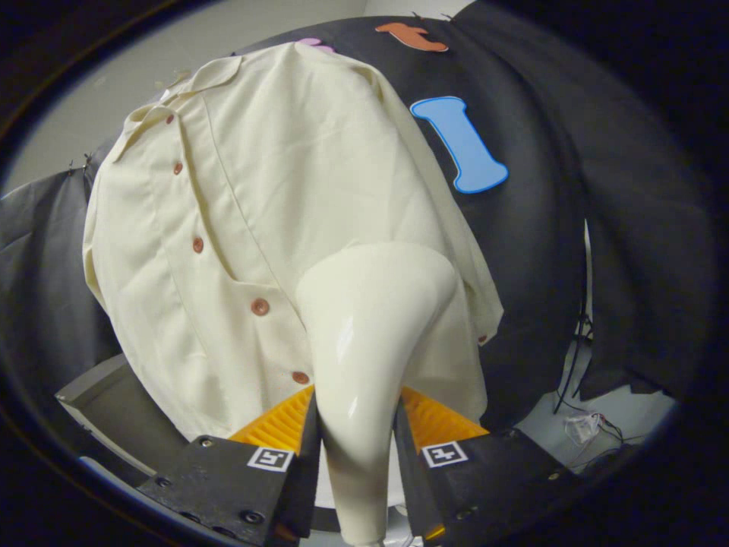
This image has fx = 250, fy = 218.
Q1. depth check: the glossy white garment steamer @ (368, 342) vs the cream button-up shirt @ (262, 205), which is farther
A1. the cream button-up shirt

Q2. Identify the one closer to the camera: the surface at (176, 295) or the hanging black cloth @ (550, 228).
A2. The closer one is the surface at (176, 295).

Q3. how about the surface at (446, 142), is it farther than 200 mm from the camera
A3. Yes.

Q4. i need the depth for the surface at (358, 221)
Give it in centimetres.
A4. Roughly 18.8 cm.

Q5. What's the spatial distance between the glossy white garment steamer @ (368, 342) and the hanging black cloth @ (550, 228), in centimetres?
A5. roughly 56.4 cm

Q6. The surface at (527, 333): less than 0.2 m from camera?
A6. No.

